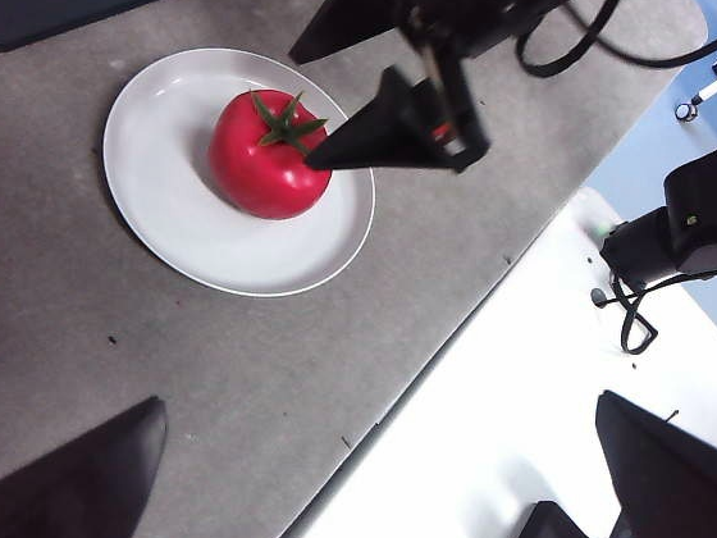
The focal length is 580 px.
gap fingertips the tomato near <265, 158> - 27.4 cm
